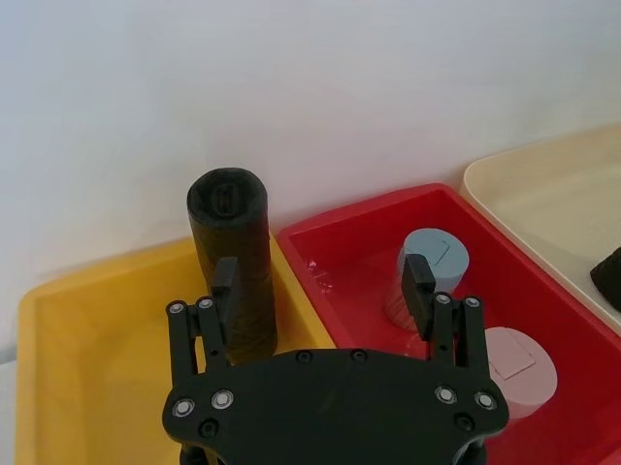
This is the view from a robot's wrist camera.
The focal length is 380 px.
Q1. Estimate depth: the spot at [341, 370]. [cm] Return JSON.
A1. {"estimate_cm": 11.3}

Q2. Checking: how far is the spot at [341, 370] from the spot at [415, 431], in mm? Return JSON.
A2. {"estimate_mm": 26}

